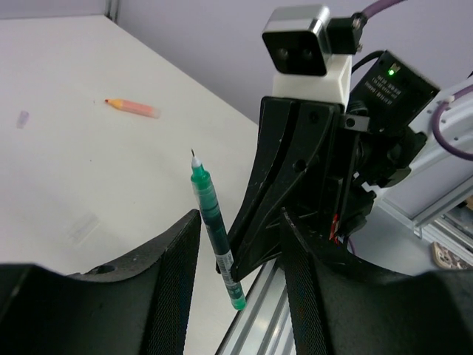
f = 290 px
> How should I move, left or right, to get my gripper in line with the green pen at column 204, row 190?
left
